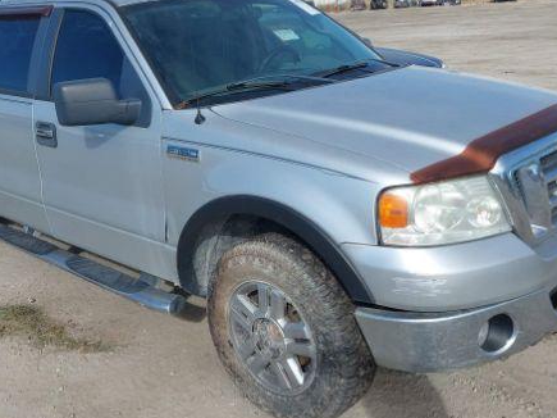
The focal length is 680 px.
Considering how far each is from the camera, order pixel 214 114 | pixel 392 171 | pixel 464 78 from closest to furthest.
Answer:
pixel 392 171
pixel 214 114
pixel 464 78

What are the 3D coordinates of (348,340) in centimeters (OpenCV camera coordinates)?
(28, 53, 279)

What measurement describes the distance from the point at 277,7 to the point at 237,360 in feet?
7.38

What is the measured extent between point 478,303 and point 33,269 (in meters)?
3.73

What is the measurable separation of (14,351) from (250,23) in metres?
2.37

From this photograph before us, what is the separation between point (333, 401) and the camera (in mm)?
2932

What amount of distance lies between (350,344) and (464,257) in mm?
600

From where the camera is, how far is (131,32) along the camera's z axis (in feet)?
11.5

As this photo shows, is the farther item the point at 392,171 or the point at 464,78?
the point at 464,78

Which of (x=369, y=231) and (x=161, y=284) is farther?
(x=161, y=284)

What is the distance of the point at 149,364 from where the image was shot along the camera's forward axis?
3.76 metres

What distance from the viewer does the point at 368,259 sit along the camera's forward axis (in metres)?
2.59

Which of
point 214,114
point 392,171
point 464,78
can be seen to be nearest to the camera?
point 392,171

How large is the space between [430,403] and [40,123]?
263cm

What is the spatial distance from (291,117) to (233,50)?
0.87 meters

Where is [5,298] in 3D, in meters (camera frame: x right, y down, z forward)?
(-1.92, 0.63, 4.71)

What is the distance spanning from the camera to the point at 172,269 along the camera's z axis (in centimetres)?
349

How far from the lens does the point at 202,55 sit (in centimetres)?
354

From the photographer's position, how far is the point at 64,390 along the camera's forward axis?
3.56m

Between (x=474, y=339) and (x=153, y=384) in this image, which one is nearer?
(x=474, y=339)

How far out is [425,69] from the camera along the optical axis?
3.92m

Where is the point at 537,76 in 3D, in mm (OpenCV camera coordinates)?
(4696, -2417, 12541)

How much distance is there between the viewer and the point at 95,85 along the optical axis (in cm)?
313
